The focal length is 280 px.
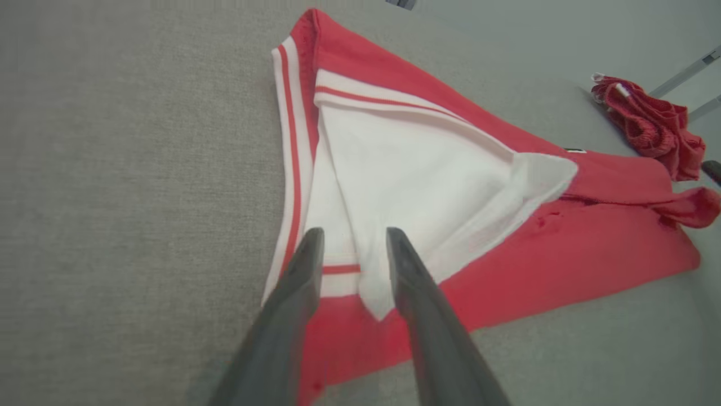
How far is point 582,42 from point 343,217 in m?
0.952

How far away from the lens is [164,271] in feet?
0.346

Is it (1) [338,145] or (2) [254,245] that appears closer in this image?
(2) [254,245]

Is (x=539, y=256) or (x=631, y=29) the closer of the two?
(x=539, y=256)

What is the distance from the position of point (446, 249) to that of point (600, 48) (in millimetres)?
976

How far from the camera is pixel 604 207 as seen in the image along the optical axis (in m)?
0.235

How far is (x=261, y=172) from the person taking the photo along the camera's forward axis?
0.454 feet

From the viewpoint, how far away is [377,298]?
130 millimetres

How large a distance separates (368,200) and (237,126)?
0.263 ft

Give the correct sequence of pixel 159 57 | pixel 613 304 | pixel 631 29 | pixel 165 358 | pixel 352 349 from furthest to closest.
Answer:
pixel 631 29, pixel 613 304, pixel 159 57, pixel 352 349, pixel 165 358

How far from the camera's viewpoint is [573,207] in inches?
8.70

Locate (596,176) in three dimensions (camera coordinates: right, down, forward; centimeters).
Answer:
(20.7, -3.4, 23.9)

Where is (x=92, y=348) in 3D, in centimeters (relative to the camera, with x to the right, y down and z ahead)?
(-9.2, 4.6, 8.8)

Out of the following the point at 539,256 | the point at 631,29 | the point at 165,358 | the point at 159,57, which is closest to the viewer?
the point at 165,358

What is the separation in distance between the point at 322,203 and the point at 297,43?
0.330 feet

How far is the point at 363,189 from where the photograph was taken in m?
0.150

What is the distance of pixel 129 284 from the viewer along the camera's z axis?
100 mm

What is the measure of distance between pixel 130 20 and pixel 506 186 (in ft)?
0.809

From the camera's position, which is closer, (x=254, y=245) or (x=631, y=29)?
(x=254, y=245)

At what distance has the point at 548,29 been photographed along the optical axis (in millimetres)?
668

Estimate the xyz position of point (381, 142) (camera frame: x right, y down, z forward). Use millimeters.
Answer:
(11, -42, 162)

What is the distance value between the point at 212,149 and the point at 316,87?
0.064 metres

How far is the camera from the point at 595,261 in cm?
19.9
